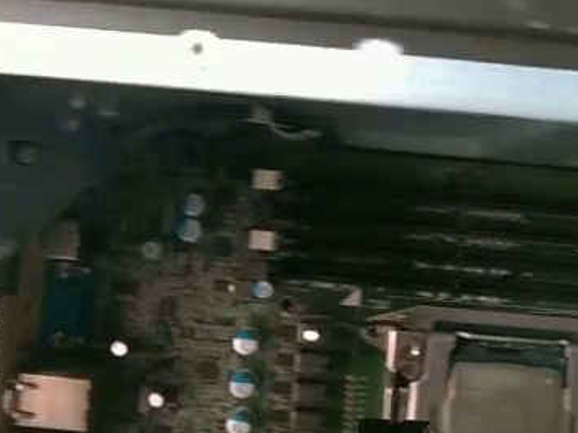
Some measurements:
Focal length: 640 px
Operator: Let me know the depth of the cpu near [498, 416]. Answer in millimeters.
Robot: approx. 219 millimeters
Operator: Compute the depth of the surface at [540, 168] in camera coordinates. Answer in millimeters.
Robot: approx. 222 millimeters
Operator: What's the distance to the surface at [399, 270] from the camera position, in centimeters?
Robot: approx. 22.7 centimeters
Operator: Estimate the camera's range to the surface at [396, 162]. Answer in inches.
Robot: approx. 8.9 inches
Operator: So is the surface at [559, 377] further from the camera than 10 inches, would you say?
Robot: no
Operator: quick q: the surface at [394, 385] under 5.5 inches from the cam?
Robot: no
